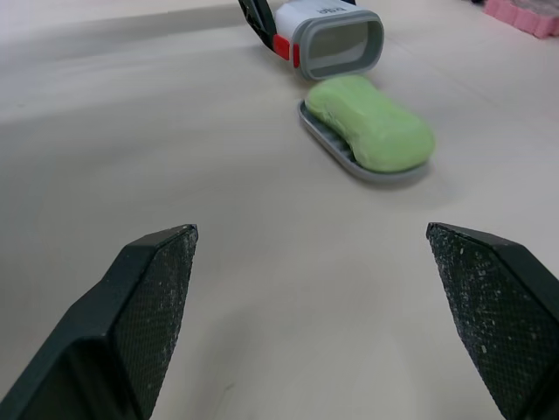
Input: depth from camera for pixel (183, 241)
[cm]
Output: 9.2 centimetres
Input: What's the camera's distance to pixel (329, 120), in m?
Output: 0.217 metres
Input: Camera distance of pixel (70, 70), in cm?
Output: 28.1 centimetres
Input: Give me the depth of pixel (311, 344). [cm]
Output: 12.7 centimetres
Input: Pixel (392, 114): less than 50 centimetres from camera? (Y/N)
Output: Y
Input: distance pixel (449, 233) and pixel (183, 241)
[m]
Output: 0.071 metres
